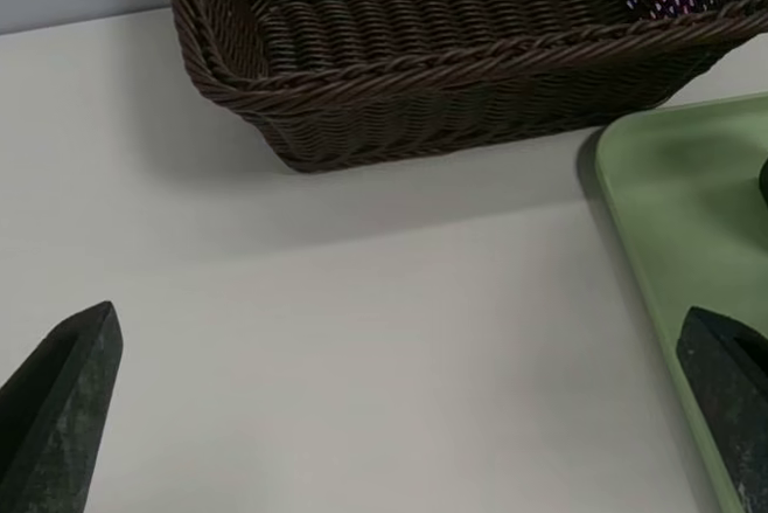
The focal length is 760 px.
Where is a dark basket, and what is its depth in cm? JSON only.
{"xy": [322, 48], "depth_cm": 46.7}
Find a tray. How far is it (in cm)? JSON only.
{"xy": [679, 157], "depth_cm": 42.1}
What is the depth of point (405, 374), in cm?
37.7
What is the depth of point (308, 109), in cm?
33.8
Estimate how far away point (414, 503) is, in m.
0.35
